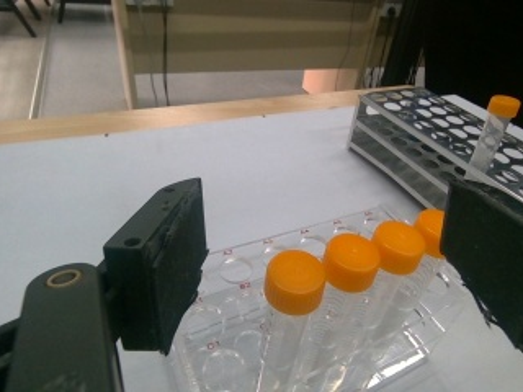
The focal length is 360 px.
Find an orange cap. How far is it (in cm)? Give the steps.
Pixel: (352, 255)
Edges: (351, 234), (351, 291)
Span in pixels = 291 - 234 = 57 px
Actual span ~ 2.1 cm
Depth = focal length * actual span / span in pixels = 360 * 2.1 / 57 = 13.3 cm
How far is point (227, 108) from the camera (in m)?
0.55
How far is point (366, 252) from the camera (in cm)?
13.2
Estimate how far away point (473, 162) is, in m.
0.30
